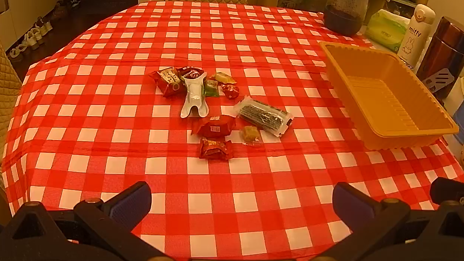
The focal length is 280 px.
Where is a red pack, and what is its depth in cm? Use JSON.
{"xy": [211, 127], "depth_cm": 38.8}
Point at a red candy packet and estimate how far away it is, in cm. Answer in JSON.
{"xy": [213, 148], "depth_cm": 36.3}
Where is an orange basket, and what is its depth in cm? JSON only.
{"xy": [394, 111], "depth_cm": 51.5}
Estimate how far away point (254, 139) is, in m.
0.404
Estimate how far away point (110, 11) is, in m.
2.492
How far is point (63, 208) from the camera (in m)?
0.274
